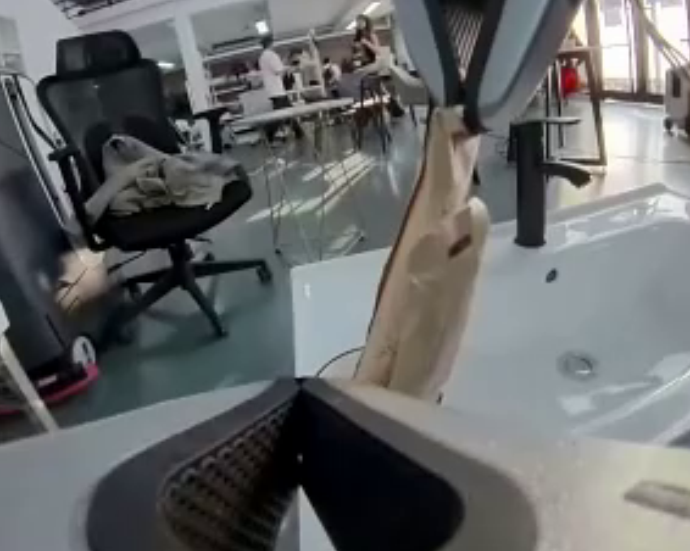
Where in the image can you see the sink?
[679,291]

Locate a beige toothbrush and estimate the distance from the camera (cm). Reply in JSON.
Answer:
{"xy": [427, 274], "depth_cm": 13.8}

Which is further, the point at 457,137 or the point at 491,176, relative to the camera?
the point at 491,176

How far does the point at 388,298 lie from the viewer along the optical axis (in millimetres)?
144

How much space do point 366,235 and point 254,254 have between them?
0.57 m

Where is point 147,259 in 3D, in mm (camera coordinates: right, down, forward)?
(-888, -48, 1537)

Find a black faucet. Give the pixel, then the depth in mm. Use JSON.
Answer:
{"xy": [532, 167], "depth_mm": 471}

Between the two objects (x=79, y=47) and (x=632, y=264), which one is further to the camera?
(x=79, y=47)

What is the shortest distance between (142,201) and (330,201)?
55.02 inches

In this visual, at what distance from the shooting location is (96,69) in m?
1.12

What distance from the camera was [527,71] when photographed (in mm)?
121

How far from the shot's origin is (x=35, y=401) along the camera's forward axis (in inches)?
24.03

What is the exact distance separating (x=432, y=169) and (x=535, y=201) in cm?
43.1

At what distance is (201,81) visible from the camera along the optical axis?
505.1 cm

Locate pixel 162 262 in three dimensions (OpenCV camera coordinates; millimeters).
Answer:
(-796, -39, 1506)

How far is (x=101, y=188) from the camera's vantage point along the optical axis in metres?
1.12

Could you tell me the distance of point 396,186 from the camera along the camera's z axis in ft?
8.10

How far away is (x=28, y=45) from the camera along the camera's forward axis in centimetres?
203.7

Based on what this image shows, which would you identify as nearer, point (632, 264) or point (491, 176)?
point (632, 264)

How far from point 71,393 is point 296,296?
0.97m
